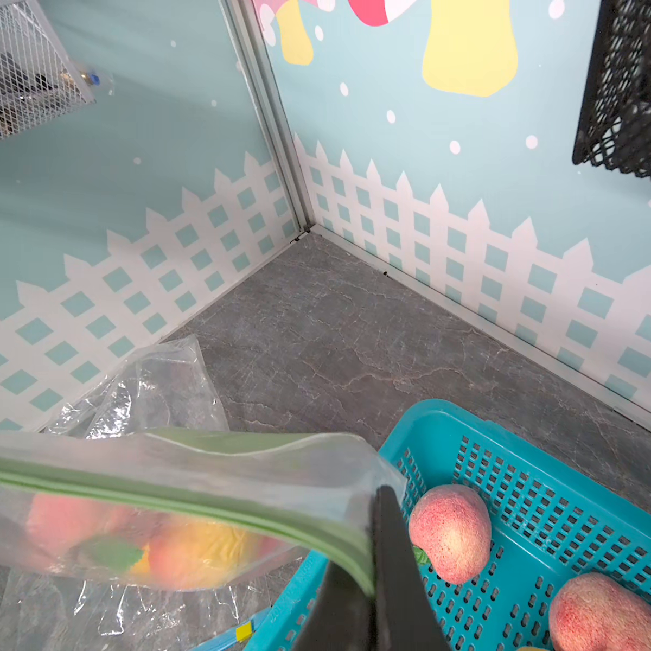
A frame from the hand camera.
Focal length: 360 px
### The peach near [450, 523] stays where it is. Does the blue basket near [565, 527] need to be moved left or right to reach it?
left

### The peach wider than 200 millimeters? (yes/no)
no

